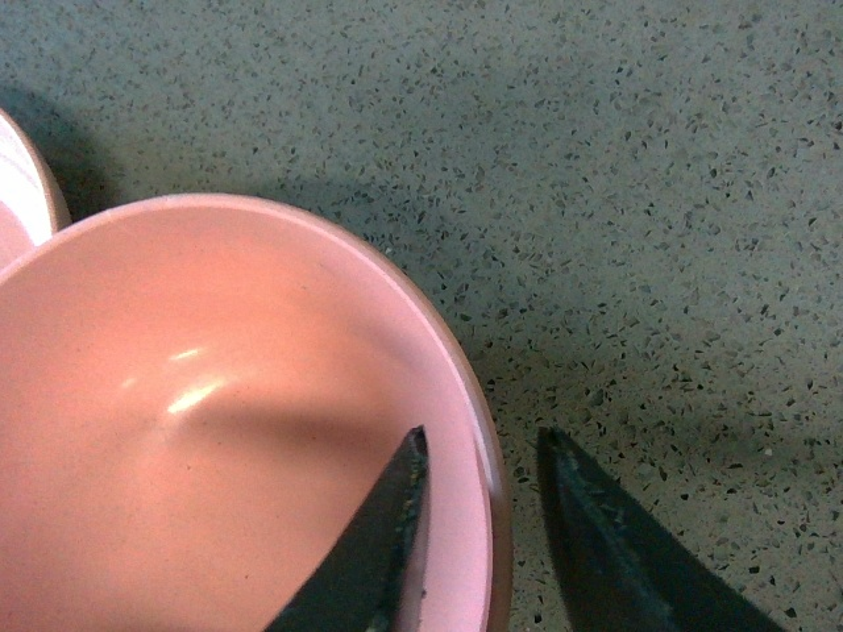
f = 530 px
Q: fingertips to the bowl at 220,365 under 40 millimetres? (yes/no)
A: no
